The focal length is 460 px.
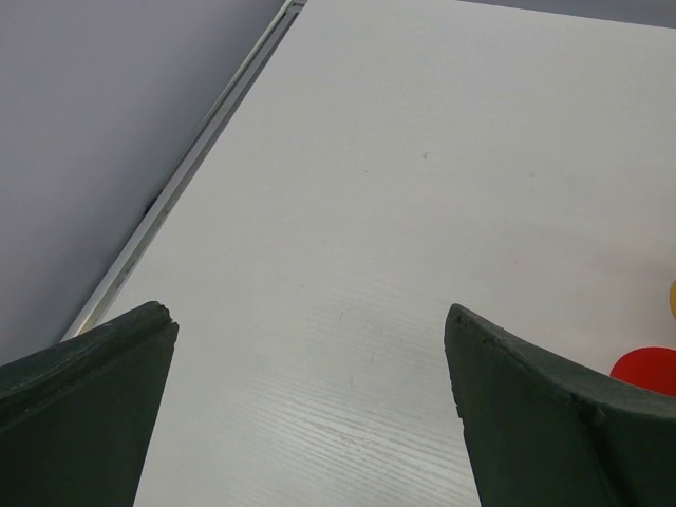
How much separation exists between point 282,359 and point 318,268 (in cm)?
7.7

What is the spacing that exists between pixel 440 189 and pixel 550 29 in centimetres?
25.2

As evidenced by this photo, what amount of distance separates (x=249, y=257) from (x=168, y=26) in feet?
0.794

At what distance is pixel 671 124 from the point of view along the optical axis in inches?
16.39

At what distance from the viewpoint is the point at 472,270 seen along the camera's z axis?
1.156ft

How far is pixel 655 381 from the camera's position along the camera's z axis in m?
0.300

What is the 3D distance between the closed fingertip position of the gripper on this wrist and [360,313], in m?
0.194

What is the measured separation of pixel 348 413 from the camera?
303 millimetres

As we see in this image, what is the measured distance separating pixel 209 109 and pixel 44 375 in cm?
46.4

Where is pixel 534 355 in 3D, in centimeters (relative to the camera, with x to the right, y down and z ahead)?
(4.2, 2.2, 9.9)

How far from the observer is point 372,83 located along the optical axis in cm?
47.0

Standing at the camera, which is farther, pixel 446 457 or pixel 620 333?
pixel 620 333

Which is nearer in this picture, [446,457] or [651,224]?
[446,457]

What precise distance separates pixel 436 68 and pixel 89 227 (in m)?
0.372

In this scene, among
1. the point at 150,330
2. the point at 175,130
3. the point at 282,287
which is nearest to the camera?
the point at 150,330

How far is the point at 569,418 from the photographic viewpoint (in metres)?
0.072

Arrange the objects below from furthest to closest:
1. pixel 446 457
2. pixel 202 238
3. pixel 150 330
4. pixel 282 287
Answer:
pixel 202 238 > pixel 282 287 > pixel 446 457 > pixel 150 330

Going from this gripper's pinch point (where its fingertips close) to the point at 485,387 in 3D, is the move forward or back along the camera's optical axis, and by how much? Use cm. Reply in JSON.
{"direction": "back", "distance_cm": 3.9}

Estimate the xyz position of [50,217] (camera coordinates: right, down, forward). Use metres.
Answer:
(-0.232, -0.029, 0.358)

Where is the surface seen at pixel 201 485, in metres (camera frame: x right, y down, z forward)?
(-0.087, 0.147, 0.285)

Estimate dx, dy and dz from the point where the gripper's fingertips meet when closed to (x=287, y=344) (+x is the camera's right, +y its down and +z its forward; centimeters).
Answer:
(-2.6, 4.8, 18.1)

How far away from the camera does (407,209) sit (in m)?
0.385

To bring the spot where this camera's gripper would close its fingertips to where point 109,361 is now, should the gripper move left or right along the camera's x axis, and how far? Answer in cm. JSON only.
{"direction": "left", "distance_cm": 4.2}

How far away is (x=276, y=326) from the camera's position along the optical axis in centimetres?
33.8

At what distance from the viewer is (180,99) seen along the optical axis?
0.474 m

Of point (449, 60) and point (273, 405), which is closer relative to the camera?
point (273, 405)

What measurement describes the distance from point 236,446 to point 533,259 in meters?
0.255
